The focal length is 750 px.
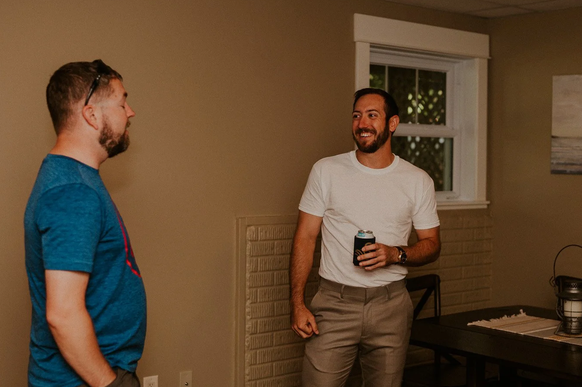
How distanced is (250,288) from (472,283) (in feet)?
5.73

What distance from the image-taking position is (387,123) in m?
3.21

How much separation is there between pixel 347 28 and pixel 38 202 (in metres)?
2.84

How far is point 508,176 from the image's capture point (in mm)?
4936

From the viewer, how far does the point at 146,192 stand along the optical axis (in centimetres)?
361

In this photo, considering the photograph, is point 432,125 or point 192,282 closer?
point 192,282

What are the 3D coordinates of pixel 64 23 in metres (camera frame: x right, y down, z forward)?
(-1.01, -0.76, 3.37)

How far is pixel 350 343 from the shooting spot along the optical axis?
3.11 meters

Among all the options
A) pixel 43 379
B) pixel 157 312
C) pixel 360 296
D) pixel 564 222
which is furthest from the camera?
pixel 564 222

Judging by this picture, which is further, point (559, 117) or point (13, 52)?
point (559, 117)

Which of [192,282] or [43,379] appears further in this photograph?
[192,282]

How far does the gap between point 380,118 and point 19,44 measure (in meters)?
1.58

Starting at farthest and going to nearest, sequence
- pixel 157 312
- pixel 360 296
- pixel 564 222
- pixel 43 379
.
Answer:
pixel 564 222
pixel 157 312
pixel 360 296
pixel 43 379

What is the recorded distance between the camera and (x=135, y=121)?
3.58 m

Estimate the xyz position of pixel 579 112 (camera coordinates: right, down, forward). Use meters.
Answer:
(1.77, -0.50, 4.53)

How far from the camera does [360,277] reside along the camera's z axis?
3.11m

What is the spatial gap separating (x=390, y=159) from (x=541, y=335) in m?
1.04

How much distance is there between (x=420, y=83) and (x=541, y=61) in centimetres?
78

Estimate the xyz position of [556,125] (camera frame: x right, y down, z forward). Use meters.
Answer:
(1.67, -0.43, 4.64)

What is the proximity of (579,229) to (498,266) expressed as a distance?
66cm

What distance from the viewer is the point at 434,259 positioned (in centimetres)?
321

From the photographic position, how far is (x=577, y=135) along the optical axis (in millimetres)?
4538

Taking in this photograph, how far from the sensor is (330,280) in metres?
3.16
